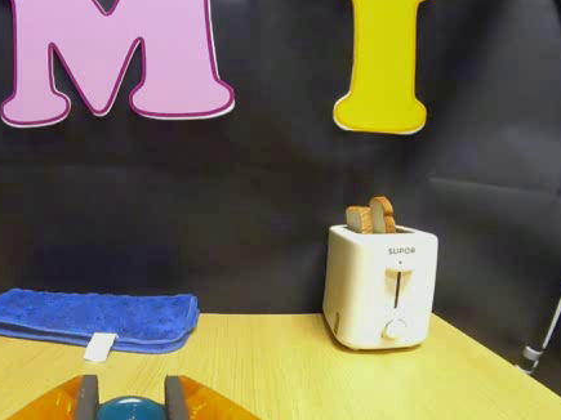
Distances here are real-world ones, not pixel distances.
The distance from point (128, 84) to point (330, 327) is 521 mm.
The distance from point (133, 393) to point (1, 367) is 180 mm.
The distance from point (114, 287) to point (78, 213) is 165 mm.
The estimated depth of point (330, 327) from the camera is 605 mm.
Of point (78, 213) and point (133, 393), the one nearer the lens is point (133, 393).
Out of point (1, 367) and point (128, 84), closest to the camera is point (1, 367).
